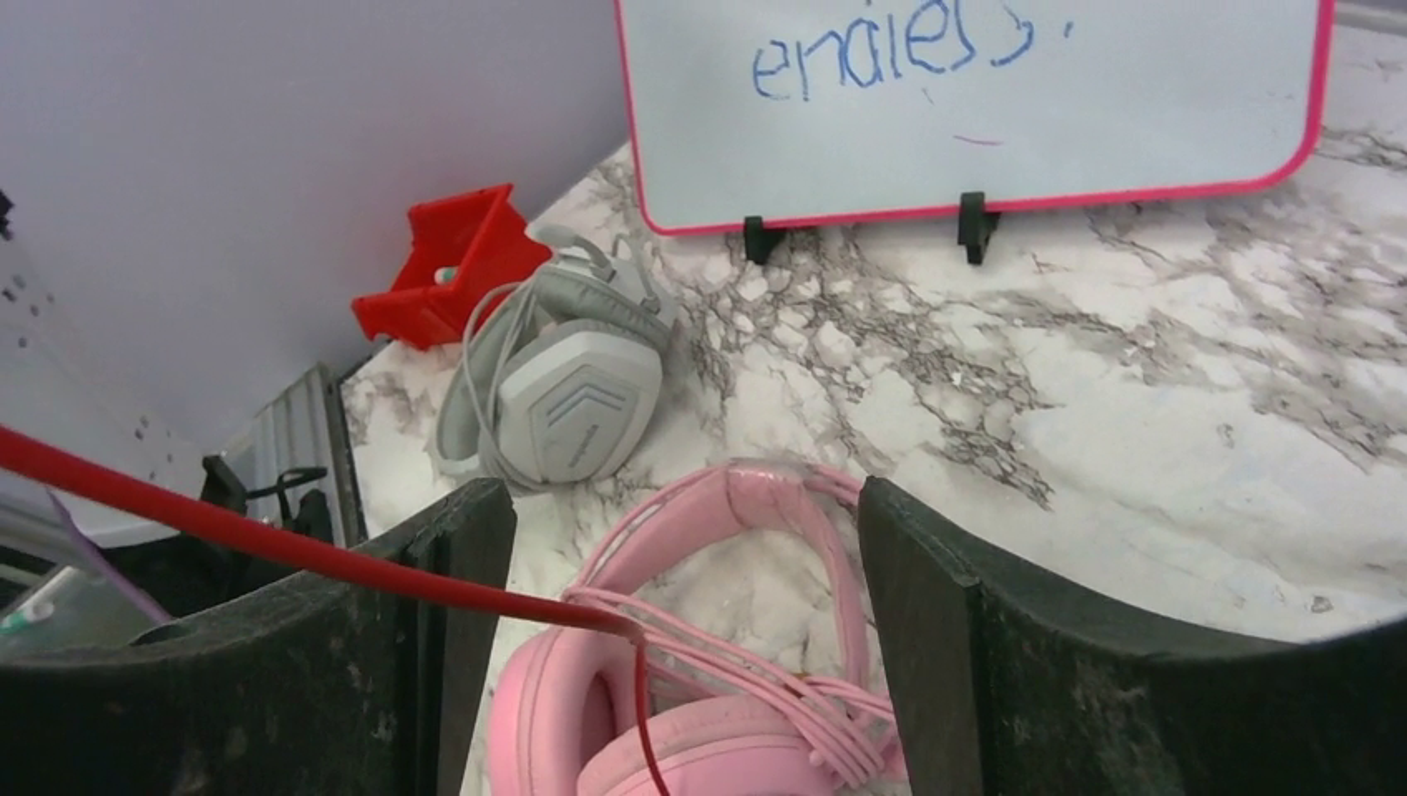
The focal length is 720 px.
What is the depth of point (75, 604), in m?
0.743
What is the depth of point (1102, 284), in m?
0.393
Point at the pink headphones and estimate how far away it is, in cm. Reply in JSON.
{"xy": [769, 730], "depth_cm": 27.0}
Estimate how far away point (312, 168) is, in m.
0.658
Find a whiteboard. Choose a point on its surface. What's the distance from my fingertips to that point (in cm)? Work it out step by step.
Where the fingertips would meet: at (681, 494), depth ~ 14.9 cm
Whiteboard: at (828, 111), depth ~ 46.3 cm
Ahead = object depth - fingertip depth = 46.3 - 14.9 = 31.4 cm
Right of the fingertips ~ 8.4 cm
Down from the fingertips ~ -20.6 cm
Total distance = sqrt(ahead**2 + right**2 + down**2) = sqrt(31.4**2 + 8.4**2 + (-20.6)**2) = 38.5 cm
